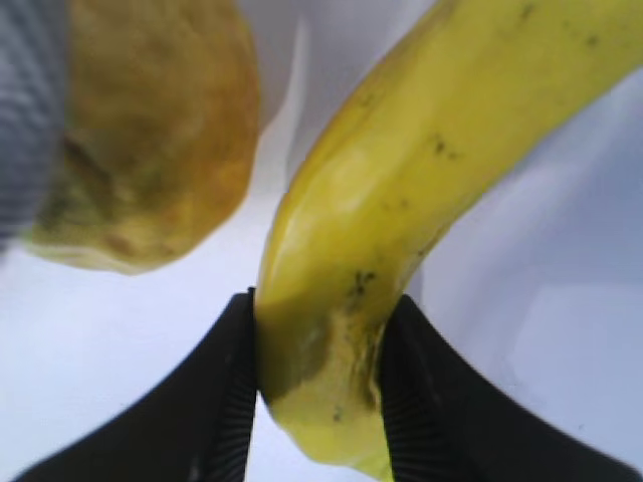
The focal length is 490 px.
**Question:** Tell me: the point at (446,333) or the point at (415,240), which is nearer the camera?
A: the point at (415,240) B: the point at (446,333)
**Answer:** A

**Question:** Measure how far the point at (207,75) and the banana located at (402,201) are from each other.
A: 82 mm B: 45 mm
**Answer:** B

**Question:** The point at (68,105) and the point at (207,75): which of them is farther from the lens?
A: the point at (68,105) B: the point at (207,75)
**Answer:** B

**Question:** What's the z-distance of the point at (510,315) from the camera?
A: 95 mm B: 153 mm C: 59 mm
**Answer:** B

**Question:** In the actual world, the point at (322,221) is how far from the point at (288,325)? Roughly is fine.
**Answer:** 24 mm

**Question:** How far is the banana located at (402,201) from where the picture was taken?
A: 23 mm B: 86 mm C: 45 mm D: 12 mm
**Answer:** B

